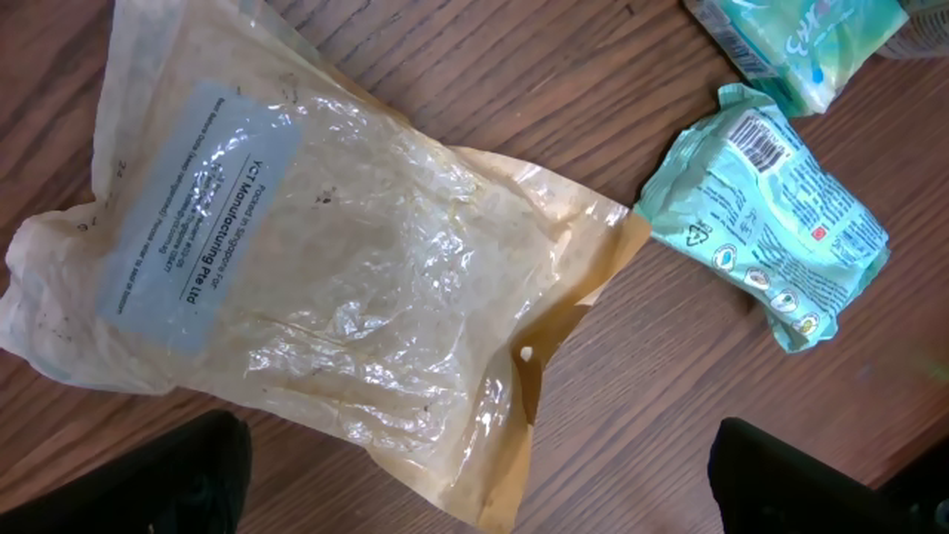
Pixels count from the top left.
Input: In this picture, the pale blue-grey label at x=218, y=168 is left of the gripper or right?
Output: Left
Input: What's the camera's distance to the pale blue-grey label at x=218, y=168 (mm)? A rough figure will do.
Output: Approx. 141 millimeters
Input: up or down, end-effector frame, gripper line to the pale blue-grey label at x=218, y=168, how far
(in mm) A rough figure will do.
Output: 37 millimeters up
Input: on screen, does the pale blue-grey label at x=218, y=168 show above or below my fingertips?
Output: Above
